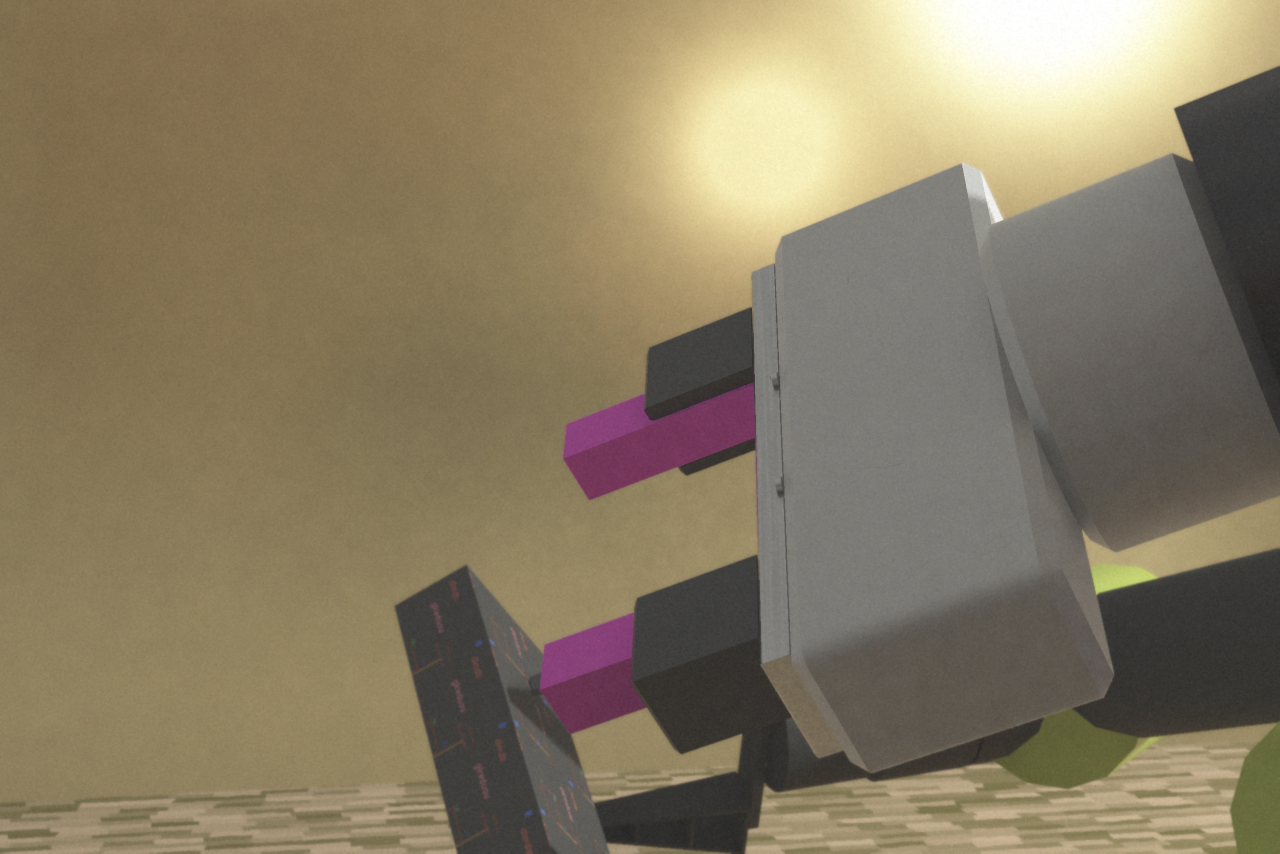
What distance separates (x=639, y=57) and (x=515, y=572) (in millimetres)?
922

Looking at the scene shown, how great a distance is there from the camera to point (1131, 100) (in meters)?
3.772

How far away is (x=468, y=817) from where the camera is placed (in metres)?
0.941

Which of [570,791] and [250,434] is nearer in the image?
[570,791]

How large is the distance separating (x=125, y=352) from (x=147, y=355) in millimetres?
38

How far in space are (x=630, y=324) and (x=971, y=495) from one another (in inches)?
134.07

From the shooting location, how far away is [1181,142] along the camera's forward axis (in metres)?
3.786

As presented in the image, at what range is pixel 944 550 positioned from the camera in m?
0.350

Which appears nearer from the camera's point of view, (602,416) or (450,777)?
(602,416)

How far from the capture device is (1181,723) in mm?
961

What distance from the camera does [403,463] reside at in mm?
3757

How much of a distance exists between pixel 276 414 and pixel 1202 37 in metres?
1.743

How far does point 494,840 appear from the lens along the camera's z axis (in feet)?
3.037

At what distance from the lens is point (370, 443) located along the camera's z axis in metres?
3.750

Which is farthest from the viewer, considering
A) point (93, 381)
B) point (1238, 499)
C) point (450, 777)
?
point (93, 381)

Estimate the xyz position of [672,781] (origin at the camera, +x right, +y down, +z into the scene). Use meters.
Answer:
(0.021, 0.234, 1.422)

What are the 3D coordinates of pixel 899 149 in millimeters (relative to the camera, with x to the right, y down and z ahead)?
(452, -483, 3755)

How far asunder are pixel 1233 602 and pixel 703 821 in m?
0.315

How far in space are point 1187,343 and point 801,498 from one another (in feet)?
0.233

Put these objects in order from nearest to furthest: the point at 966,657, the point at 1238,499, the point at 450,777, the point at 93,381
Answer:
the point at 966,657 < the point at 1238,499 < the point at 450,777 < the point at 93,381

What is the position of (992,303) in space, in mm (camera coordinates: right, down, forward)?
(61, -21, 375)

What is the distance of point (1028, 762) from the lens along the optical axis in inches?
41.02

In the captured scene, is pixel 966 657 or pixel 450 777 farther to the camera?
pixel 450 777
